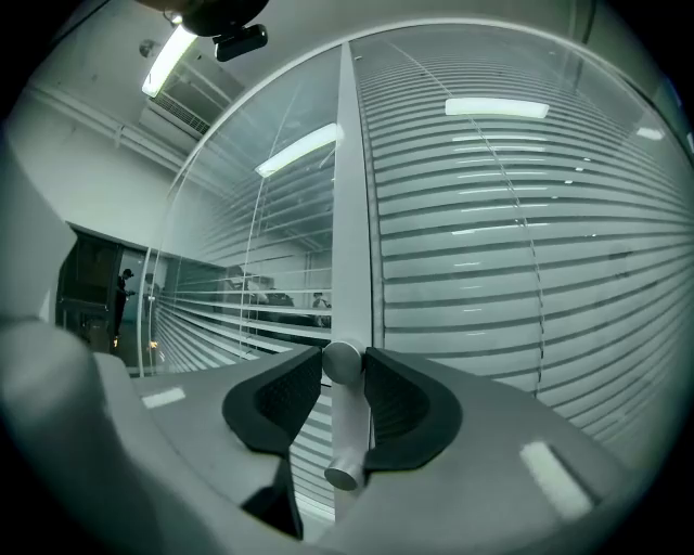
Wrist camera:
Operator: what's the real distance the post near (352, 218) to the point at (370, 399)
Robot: Straight line: 14.3 cm.
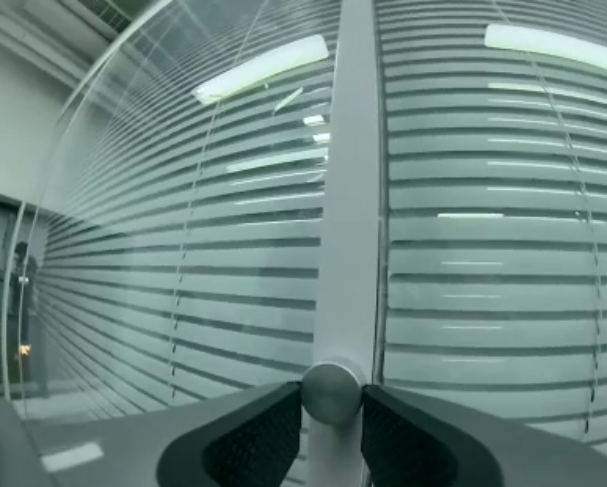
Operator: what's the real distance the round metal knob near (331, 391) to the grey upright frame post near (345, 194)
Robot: Straight line: 9.8 cm.
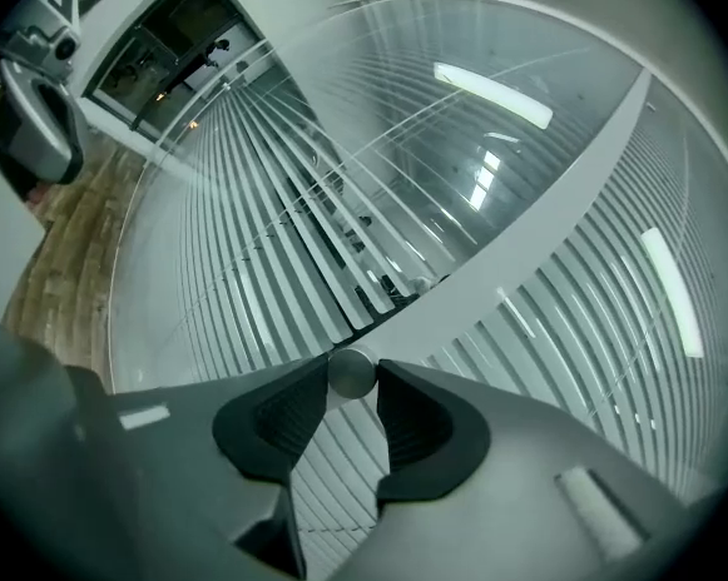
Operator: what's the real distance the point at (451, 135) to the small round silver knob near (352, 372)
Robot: Straight line: 23.4 cm.
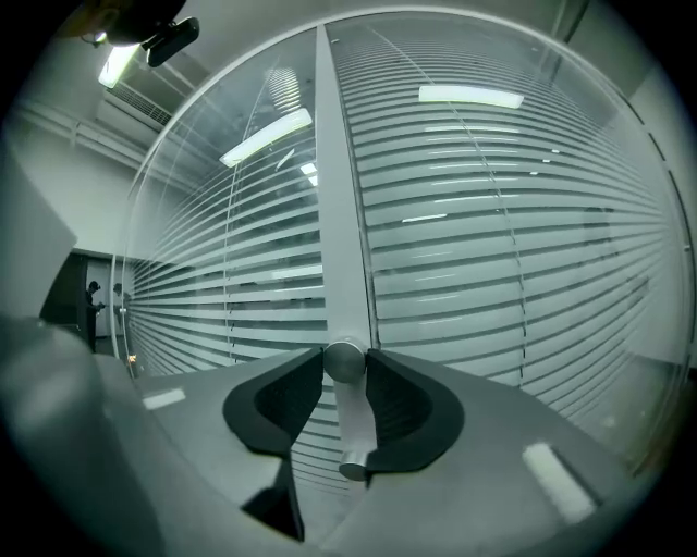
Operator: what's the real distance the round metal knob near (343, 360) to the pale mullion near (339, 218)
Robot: Straight line: 11.2 cm.
